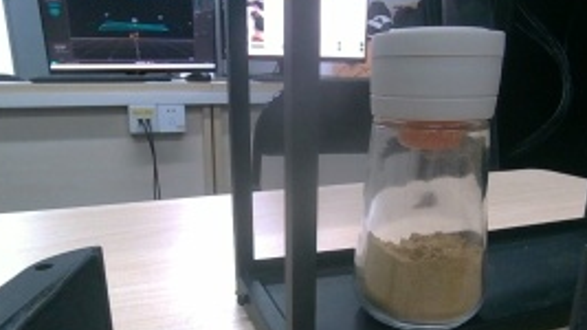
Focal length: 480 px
**Question:** Which half of a non-mirrored copy of this photo contains the spice jar, right or left?
1) left
2) right
**Answer:** 2

**Question:** Which border of the frame, left or right, lies furthest from the spice jar?
1) left
2) right
**Answer:** 1

